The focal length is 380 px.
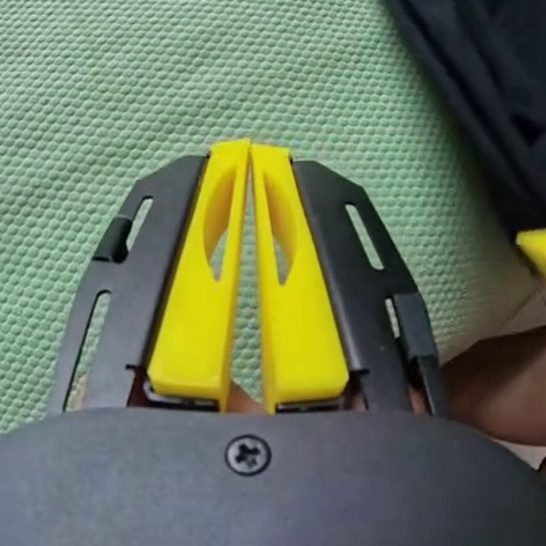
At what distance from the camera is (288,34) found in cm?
22.3

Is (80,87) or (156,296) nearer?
(156,296)

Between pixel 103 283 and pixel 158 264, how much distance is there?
0.043ft

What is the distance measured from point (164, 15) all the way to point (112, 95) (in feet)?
0.22

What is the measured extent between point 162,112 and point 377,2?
0.19 m

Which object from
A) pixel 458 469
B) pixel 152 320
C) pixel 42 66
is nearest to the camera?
pixel 458 469

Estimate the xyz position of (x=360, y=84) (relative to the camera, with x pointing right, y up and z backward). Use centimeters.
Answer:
(6.1, 12.5, -23.1)

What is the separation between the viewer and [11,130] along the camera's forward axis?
7.54 inches

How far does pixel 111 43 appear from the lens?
0.665ft

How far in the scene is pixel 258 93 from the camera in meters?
0.22

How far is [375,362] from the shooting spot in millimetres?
73

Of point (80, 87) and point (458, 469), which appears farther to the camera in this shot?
point (80, 87)

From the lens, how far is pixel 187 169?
0.10 metres

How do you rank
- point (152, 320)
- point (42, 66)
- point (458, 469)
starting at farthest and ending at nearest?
point (42, 66) > point (152, 320) > point (458, 469)

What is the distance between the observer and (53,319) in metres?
0.20

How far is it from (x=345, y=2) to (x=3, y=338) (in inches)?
12.94

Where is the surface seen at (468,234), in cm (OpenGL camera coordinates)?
(13.2, 2.0, -24.0)

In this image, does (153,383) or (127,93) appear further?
(127,93)

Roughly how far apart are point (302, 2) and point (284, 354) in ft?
0.84

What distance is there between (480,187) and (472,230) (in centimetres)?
3.2

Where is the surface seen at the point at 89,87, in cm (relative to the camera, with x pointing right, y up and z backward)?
(-11.7, 11.1, -20.1)

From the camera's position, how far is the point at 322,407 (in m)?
0.07

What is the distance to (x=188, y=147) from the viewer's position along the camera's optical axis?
214 mm
